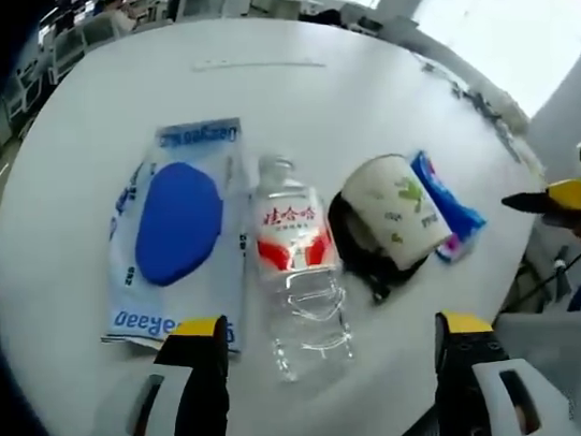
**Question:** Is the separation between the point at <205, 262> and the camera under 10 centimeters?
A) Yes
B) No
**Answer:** B) No

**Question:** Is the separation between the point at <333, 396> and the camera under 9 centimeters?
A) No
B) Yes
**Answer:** A) No

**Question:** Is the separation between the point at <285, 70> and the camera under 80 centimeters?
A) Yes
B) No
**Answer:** A) Yes

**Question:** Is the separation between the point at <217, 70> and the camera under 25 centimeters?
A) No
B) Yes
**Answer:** A) No

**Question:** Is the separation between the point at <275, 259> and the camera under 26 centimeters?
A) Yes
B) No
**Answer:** A) Yes

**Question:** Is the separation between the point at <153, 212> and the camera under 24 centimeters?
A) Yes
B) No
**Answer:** A) Yes

